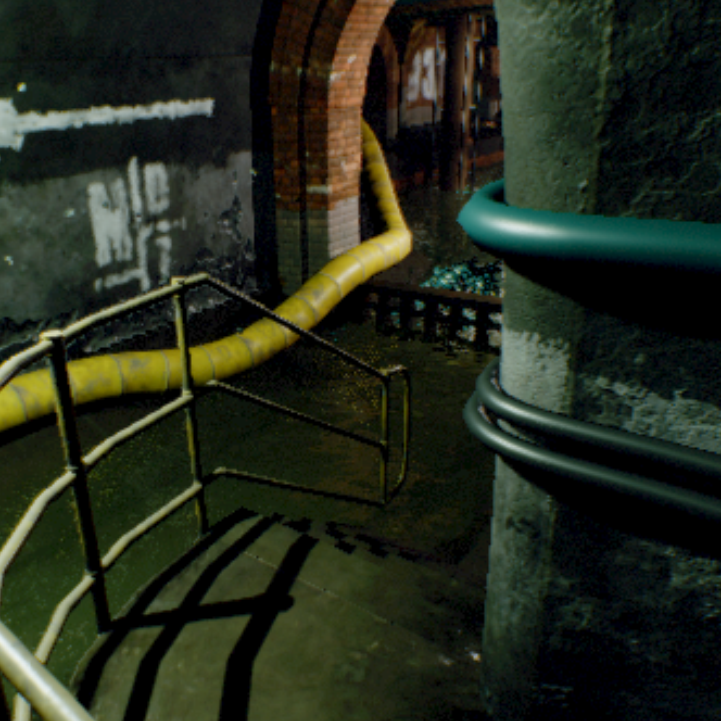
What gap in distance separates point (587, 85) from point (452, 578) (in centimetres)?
259

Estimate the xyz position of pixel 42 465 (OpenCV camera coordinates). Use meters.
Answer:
(-2.57, 0.85, 5.24)

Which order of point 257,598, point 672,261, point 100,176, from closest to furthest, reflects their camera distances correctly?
point 672,261 → point 257,598 → point 100,176

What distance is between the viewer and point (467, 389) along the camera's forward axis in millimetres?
7289

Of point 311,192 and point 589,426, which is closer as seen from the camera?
point 589,426

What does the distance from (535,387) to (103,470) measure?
4.37m

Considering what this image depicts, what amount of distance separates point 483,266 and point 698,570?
29548 millimetres

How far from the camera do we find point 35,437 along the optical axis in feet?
17.8

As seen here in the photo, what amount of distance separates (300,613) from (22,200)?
14.1ft

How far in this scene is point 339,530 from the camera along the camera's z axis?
4.15 metres

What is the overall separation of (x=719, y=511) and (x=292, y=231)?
22.6 feet

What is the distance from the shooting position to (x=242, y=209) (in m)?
7.71

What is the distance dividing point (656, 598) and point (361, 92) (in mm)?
7103

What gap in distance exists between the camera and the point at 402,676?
2.52 metres

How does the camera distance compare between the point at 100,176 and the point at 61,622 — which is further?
the point at 100,176

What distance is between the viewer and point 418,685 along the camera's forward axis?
2484mm

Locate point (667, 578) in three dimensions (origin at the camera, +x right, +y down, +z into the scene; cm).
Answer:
(74, 55, 186)

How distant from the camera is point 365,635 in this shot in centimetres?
269

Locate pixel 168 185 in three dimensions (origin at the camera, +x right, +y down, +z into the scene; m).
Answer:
(-1.93, -1.72, 6.69)

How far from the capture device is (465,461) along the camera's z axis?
5667mm

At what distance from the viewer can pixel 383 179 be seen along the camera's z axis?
35.5 feet

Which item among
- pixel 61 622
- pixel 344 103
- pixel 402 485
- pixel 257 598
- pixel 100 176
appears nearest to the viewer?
pixel 61 622

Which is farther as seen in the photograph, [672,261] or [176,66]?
[176,66]
